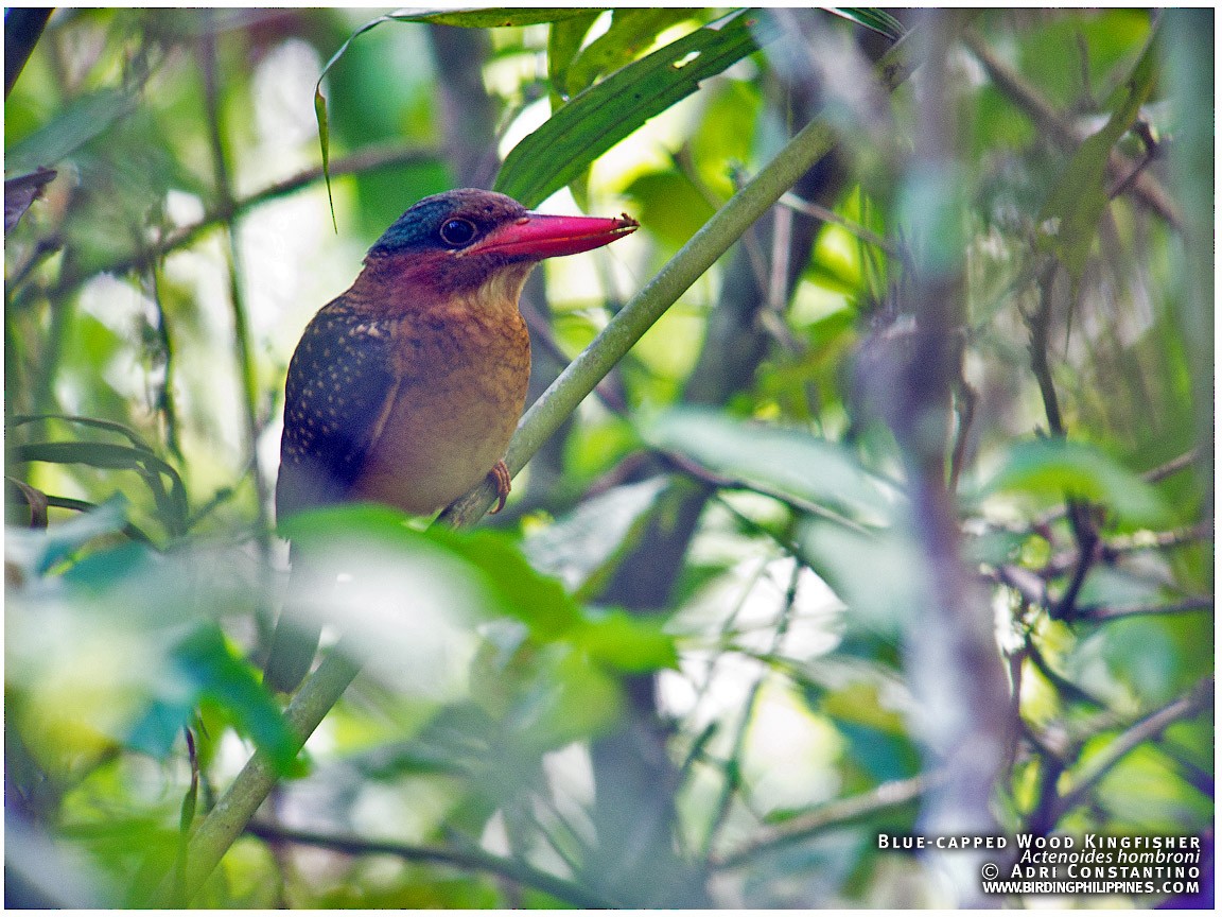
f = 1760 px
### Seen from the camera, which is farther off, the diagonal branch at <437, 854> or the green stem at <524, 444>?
diagonal branch

